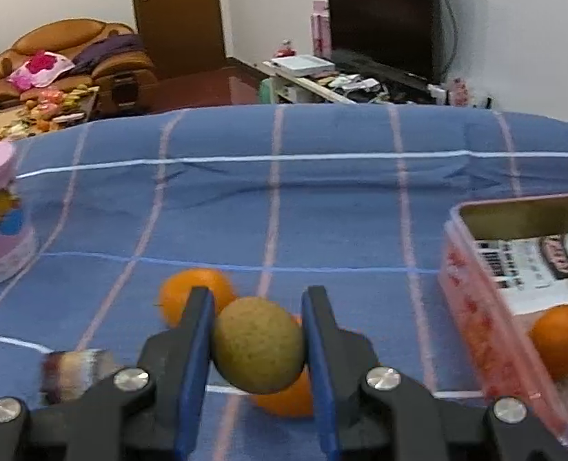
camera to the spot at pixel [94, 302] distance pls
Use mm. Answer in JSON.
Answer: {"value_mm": 240}
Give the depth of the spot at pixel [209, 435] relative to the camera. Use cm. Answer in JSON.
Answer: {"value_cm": 16.9}
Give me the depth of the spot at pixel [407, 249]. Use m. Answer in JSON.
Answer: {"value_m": 0.270}
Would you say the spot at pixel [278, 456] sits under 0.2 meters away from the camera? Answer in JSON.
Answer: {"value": true}
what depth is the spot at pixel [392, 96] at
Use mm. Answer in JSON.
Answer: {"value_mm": 1516}
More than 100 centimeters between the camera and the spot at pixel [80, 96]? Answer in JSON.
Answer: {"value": true}
